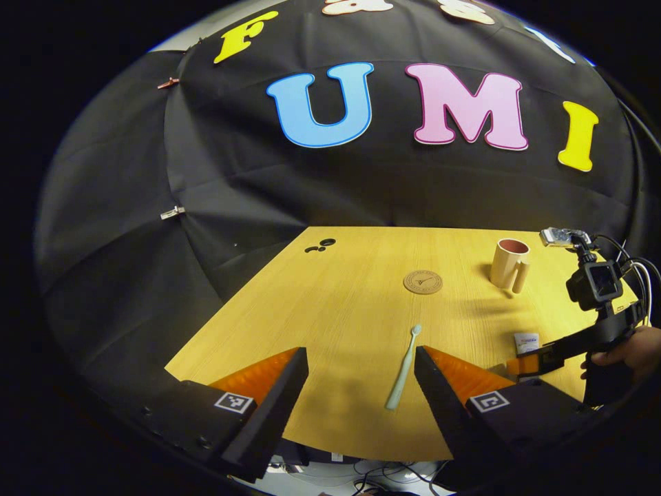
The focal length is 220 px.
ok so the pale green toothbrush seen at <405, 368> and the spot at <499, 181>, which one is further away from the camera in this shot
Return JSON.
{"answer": "spot at <499, 181>"}
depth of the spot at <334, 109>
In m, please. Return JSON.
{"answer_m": 0.520}
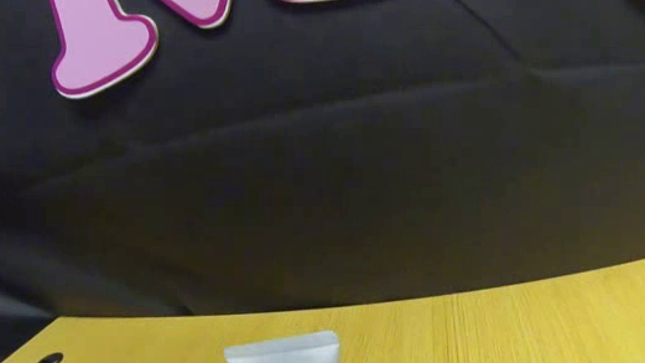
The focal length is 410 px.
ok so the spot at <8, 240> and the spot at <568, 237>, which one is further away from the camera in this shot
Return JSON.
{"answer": "spot at <8, 240>"}
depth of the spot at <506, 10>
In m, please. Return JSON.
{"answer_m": 0.247}
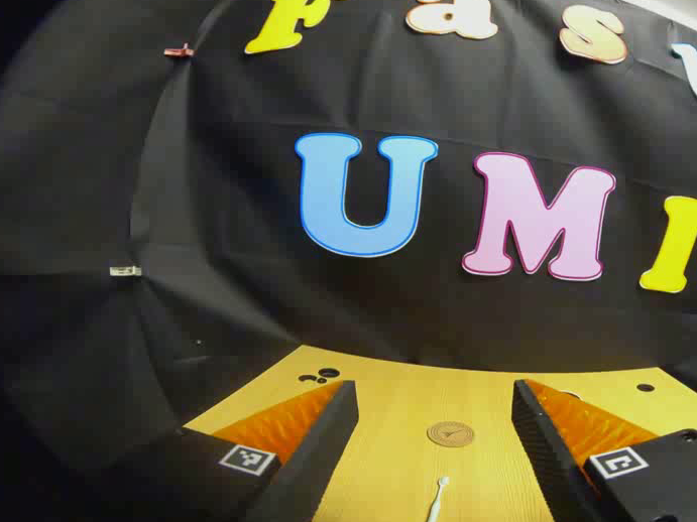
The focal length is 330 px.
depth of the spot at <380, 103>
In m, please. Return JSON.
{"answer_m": 0.684}
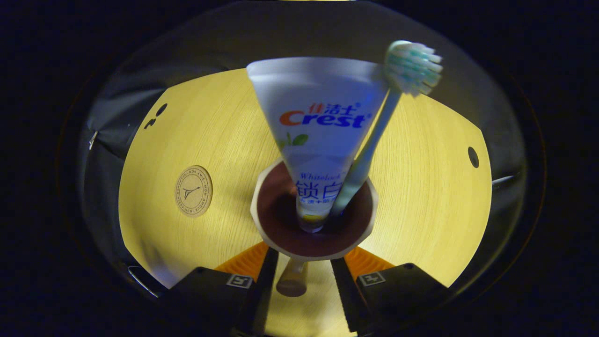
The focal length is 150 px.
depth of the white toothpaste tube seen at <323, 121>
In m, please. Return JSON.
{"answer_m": 0.054}
